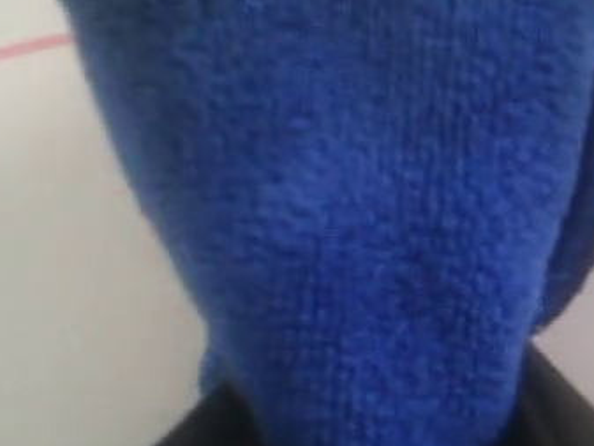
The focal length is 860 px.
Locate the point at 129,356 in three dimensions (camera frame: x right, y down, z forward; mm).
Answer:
(-28, 23, 153)

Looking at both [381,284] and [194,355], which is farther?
[194,355]

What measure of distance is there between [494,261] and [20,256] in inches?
3.90

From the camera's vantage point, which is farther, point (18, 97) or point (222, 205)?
point (18, 97)

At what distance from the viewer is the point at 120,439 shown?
154 mm

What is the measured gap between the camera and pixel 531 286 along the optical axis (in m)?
0.089

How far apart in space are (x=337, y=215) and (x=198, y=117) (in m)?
0.016

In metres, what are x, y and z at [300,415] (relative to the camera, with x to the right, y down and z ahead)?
(0.000, 0.020, 0.089)

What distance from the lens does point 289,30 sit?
79 millimetres

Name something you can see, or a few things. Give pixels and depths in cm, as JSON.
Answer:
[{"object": "cloth", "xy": [360, 203], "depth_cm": 8.3}]

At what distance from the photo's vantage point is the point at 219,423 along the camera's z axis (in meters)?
0.097

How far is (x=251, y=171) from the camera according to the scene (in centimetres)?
8.2

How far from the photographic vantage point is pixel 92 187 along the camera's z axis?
154mm

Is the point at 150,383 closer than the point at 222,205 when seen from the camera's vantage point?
No

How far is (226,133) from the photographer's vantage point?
0.082 meters

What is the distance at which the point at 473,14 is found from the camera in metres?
0.078

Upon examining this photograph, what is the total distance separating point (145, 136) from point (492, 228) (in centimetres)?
3.5
